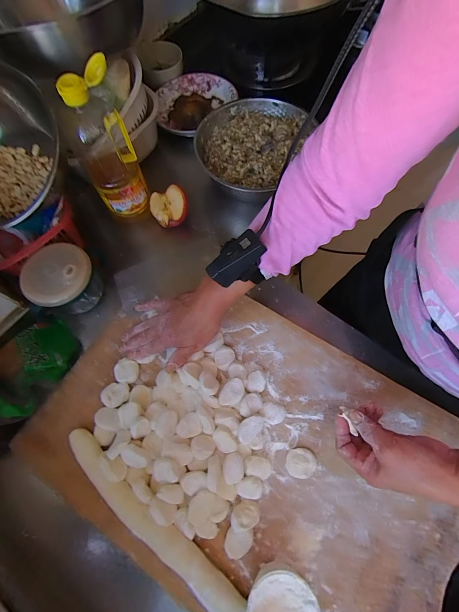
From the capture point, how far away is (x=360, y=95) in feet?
0.716

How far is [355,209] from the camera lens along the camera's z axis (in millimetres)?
317

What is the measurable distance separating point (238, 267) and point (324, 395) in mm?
244

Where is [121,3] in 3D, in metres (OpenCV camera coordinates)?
(-0.145, -0.409, 0.393)

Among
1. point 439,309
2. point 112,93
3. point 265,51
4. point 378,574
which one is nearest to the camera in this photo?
point 439,309

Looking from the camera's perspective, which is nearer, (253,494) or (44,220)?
(253,494)

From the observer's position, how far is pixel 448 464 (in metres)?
0.290

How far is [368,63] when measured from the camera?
0.669 ft

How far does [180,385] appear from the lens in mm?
436

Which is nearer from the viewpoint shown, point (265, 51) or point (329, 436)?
point (329, 436)

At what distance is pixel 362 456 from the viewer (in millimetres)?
343

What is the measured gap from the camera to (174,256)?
0.534 metres

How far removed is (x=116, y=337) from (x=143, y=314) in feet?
0.186

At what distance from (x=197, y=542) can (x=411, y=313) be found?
0.391m

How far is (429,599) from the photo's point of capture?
0.345 meters

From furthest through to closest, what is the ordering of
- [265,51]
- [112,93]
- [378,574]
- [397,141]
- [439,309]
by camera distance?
[265,51] → [112,93] → [378,574] → [439,309] → [397,141]

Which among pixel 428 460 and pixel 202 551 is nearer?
pixel 428 460

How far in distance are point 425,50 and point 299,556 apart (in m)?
0.510

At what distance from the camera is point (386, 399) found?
1.418 feet

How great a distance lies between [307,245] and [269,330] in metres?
0.171

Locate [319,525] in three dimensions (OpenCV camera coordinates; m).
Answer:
(0.118, 0.287, 0.380)

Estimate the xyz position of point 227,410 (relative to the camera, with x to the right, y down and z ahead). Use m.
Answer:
(-0.002, 0.150, 0.418)
